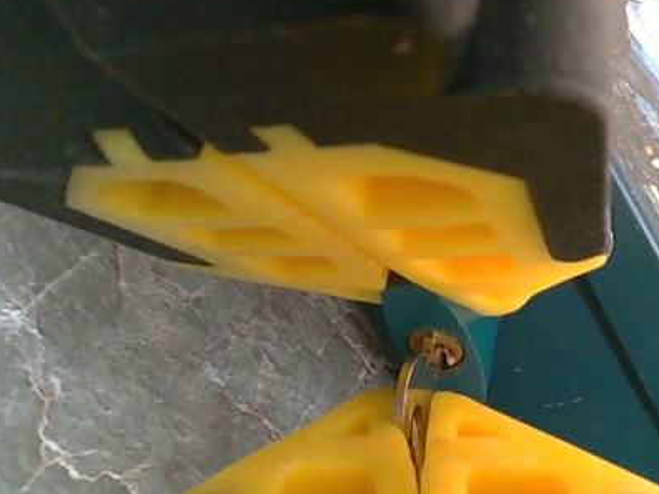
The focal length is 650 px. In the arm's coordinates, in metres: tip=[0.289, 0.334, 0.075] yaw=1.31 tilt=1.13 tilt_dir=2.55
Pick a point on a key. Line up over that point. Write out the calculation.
Key: at (415, 393)
Where the gripper would land: (263, 481)
Error right in the image ≈ -0.005 m (measured parallel to the ground, though from here the point appears right of the landing spot)
Error up in the image ≈ 0.003 m
Image right, in the arm's axes = (cos(yaw), sin(yaw)) = (cos(1.31), sin(1.31)) = (0.258, 0.966)
Image up, in the arm's axes = (-sin(yaw), cos(yaw)) = (-0.966, 0.258)
Move = error right * image right + error up * image up = -0.005 * (0.258, 0.966) + 0.003 * (-0.966, 0.258) = (-0.004, -0.004) m
Target = tip + move = (0.289, 0.334) + (-0.004, -0.004) = (0.285, 0.330) m
Distance to move = sqrt((-0.004)^2 + (-0.004)^2) = 0.006 m
Lined up before the move (within 0.02 m)? 0.006 < 0.02, so yes
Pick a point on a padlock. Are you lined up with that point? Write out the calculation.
Padlock: at (435, 333)
Where the gripper would land: (263, 481)
Error right in the image ≈ -0.005 m (measured parallel to the ground, though from here the point appears right of the landing spot)
Error up in the image ≈ 0.010 m
Image right, in the arm's axes = (cos(yaw), sin(yaw)) = (cos(1.31), sin(1.31)) = (0.258, 0.966)
Image up, in the arm's axes = (-sin(yaw), cos(yaw)) = (-0.966, 0.258)
Move = error right * image right + error up * image up = -0.005 * (0.258, 0.966) + 0.010 * (-0.966, 0.258) = (-0.011, -0.002) m
Target = tip + move = (0.289, 0.334) + (-0.011, -0.002) = (0.278, 0.332) m
Distance to move = sqrt((-0.011)^2 + (-0.002)^2) = 0.011 m
Lined up (within 0.02 m)? 0.011 < 0.02, so yes
